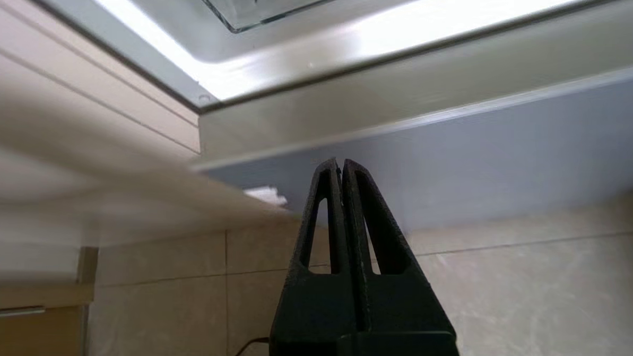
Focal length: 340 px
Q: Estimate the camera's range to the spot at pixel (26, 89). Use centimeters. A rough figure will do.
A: 34 centimeters
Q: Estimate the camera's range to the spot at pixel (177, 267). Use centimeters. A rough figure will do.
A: 124 centimeters
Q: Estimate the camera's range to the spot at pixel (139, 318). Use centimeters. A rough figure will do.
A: 124 centimeters
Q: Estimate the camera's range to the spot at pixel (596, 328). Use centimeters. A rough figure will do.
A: 83 centimeters
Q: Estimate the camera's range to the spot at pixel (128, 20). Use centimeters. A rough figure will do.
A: 25 centimeters
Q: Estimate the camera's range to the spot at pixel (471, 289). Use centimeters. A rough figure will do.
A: 94 centimeters
